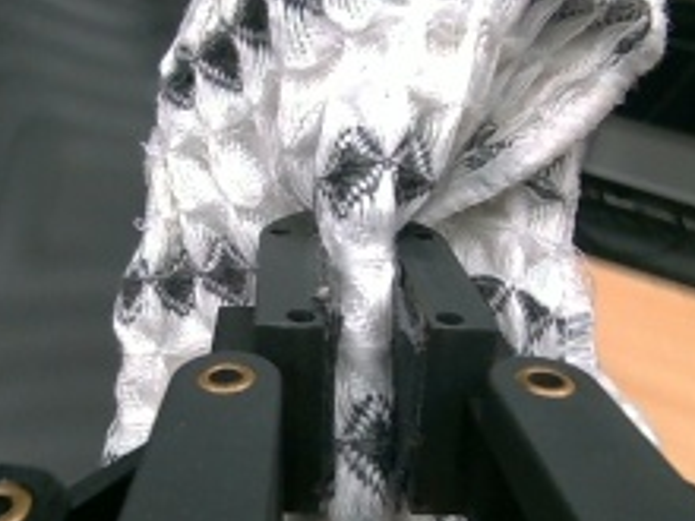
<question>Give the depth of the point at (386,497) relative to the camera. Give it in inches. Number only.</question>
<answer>3.4</answer>
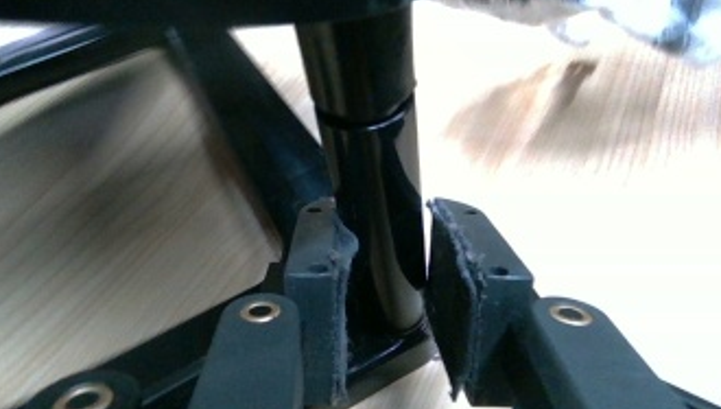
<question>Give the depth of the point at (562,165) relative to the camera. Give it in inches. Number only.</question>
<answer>6.6</answer>
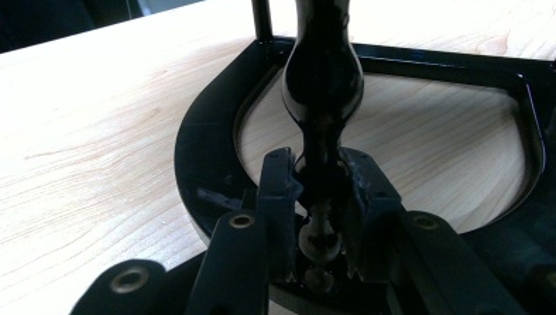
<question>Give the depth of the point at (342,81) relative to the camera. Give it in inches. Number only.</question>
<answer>2.8</answer>
